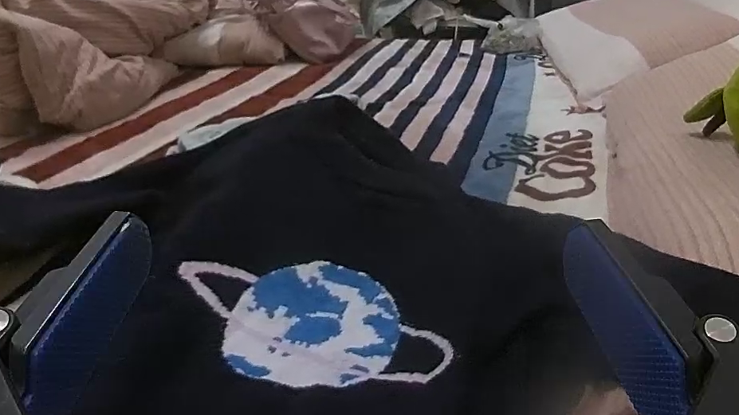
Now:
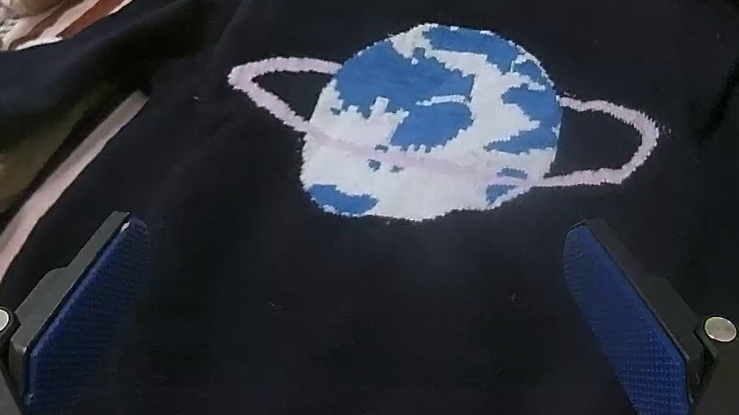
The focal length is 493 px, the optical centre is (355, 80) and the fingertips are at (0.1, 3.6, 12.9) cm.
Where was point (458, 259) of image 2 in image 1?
[314, 413]
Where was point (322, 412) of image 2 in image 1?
out of view
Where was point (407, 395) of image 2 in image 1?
out of view
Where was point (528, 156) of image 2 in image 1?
[372, 359]
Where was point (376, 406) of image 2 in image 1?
out of view
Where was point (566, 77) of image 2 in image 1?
[409, 312]
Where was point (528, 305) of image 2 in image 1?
out of view
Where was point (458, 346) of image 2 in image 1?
out of view
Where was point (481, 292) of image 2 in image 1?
out of view
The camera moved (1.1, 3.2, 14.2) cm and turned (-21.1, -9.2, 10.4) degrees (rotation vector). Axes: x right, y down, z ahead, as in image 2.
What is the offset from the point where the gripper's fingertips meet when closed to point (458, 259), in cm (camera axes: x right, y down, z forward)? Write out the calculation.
Same point in image 1: (314, 413)
Lens distortion: too large to triangulate
Estimated depth ≈ 18.9 cm
Right of the camera ≈ 4.2 cm
Down from the camera ≈ 7.3 cm
From the fingertips = (right, down, depth) − fingertips = (4.2, 7.3, 18.9) − (0.1, 3.6, 12.9) = (4.1, 3.7, 6.0) cm
If I closed now, would that point be between the fingertips? no
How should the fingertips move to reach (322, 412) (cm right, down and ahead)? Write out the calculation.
Same point in image 1: out of view, so can't triangulate
Estimated depth ≈ 15.4 cm
Right of the camera ≈ -1.2 cm
Down from the camera ≈ 12.5 cm
From the fingertips = (right, down, depth) − fingertips = (-1.2, 12.5, 15.4) − (0.1, 3.6, 12.9) = (-1.3, 8.9, 2.5) cm
If I closed now, would that point be between the fingertips? no
